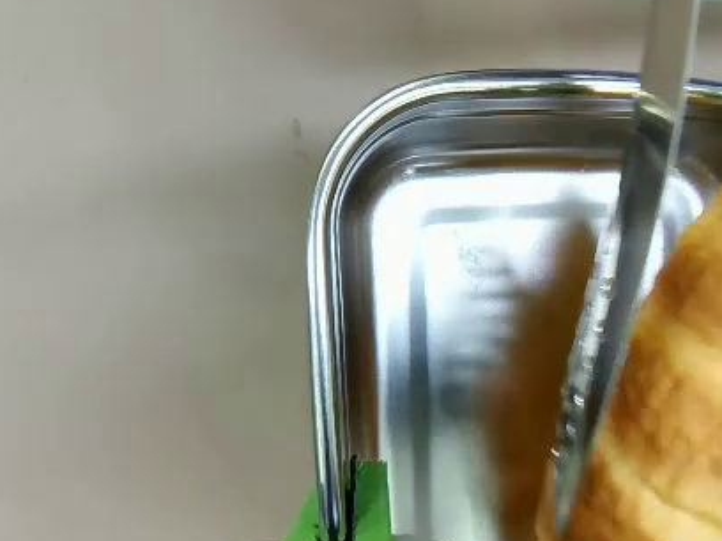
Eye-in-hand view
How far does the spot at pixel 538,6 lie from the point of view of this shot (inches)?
around 12.7 in
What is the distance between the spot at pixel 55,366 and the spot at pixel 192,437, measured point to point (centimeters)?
around 8.1 cm
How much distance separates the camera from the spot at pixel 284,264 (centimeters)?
around 31.6 cm
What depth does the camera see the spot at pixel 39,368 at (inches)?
around 12.0 in
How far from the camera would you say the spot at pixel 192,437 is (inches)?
around 12.4 in
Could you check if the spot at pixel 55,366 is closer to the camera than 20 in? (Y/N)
Y
